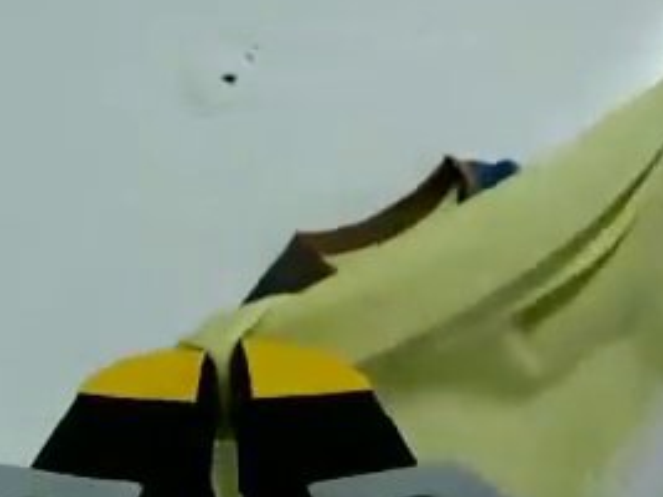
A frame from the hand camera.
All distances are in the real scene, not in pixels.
distance from pixel (485, 408) to pixel (78, 197) is roughly 0.228 m
Measured in 3D, the distance from pixel (11, 145) to pixel (160, 366) is 0.239 m.
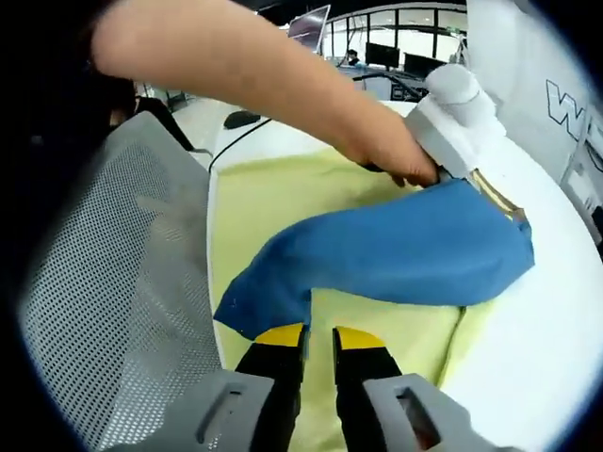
distance from pixel (308, 66) to pixel (437, 98) is roughly 0.087 m
Measured in 3D, the distance from pixel (260, 160) to pixel (169, 153) is 0.144 m.
